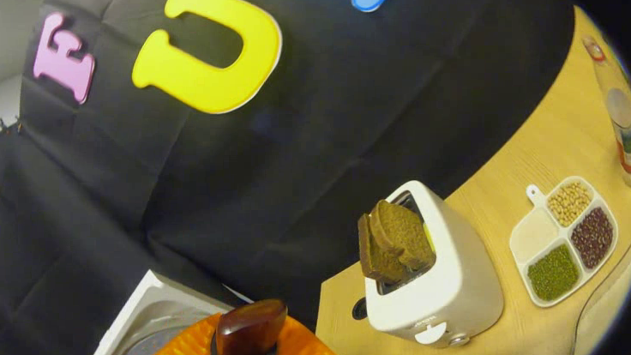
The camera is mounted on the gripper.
Query: distance camera the surface at (x=29, y=263)
Options: 34 inches | 17 inches
Result: 17 inches
Query: Report the depth value at the surface at (x=323, y=93).
Options: 20 inches | 14 inches
Result: 20 inches
Query: How far back from the lens is the surface at (x=15, y=283)?
Options: 16 inches | 10 inches
Result: 16 inches
Query: The surface at (x=51, y=243): less than 8 inches from camera?
Options: Yes | No
Result: No
Query: Can you tell me which is farther away, the surface at (x=121, y=122) or the surface at (x=385, y=317)?
Options: the surface at (x=121, y=122) | the surface at (x=385, y=317)
Result: the surface at (x=121, y=122)
Query: Is the surface at (x=84, y=212) in excess of 10 inches from the lens?
Options: No | Yes
Result: Yes
Query: What's the length of the vector from the surface at (x=121, y=122) to the surface at (x=323, y=93)?
Options: 5 inches | 19 inches | 10 inches
Result: 19 inches
